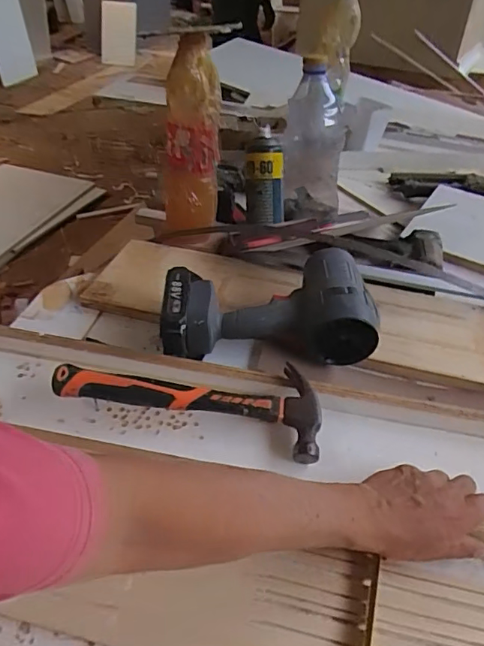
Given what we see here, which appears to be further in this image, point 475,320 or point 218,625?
point 475,320

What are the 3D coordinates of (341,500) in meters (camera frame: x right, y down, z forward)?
(0.077, 0.139, 0.403)

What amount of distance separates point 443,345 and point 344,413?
0.661 feet

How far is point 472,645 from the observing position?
41.3 cm

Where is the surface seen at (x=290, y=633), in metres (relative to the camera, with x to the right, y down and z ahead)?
(0.038, 0.247, 0.411)

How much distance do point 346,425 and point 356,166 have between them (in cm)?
83.3

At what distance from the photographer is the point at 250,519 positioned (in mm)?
346

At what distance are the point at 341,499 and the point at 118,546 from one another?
0.618ft

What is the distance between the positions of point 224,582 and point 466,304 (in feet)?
1.77

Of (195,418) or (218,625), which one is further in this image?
(195,418)

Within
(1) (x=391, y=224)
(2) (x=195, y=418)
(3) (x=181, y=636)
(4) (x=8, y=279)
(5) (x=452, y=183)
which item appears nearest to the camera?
(3) (x=181, y=636)

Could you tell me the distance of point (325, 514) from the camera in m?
0.38

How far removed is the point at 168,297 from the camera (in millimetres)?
620

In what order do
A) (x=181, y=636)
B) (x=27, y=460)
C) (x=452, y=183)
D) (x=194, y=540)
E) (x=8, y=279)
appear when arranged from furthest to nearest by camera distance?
(x=8, y=279), (x=452, y=183), (x=181, y=636), (x=194, y=540), (x=27, y=460)

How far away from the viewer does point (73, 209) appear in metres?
2.77

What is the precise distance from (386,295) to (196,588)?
49.8 cm

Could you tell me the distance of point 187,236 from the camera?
0.83 meters

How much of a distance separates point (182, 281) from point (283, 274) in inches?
8.42

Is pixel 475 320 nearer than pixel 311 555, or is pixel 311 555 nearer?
pixel 311 555

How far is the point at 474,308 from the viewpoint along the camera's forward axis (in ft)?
2.51

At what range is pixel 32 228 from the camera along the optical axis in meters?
2.50

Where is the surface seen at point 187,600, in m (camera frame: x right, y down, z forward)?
(-0.044, 0.228, 0.424)

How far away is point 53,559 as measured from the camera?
0.25 m
